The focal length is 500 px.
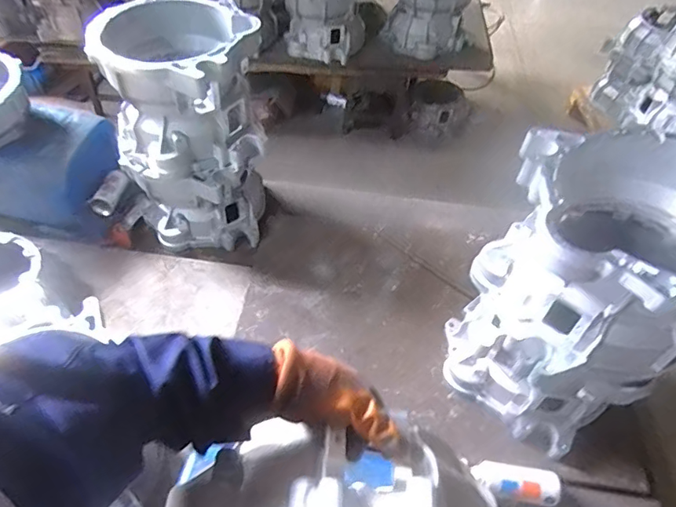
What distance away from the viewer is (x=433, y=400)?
106.5cm

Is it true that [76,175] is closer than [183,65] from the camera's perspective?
No

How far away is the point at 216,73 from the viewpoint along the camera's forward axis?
103.2 cm

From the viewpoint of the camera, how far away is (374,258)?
4.351 feet

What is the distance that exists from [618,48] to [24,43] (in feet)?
8.696

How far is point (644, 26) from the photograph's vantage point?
91.95 inches

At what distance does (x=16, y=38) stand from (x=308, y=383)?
2.405 m

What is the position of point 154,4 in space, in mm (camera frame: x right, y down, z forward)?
(-409, -549, 1103)

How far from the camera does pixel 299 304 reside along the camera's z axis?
119.3 centimetres

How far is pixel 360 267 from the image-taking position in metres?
1.301

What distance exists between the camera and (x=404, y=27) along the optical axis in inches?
86.09

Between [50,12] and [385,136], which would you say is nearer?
[50,12]

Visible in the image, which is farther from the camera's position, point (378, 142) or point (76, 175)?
point (378, 142)

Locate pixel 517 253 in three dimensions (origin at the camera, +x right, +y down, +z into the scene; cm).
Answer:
(30.0, 0.3, 87.9)

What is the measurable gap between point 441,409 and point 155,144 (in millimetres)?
857

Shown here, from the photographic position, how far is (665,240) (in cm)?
88.4

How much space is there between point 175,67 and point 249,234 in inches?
19.33

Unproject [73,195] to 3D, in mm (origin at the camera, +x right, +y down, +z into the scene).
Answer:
(-717, -157, 1290)

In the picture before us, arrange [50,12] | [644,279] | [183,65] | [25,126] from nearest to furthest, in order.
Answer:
[644,279] → [183,65] → [25,126] → [50,12]

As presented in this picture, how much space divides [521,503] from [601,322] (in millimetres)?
397

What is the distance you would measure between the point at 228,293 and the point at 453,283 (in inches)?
22.34

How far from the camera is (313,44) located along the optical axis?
211.7cm

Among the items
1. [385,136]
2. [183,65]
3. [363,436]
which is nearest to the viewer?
[363,436]
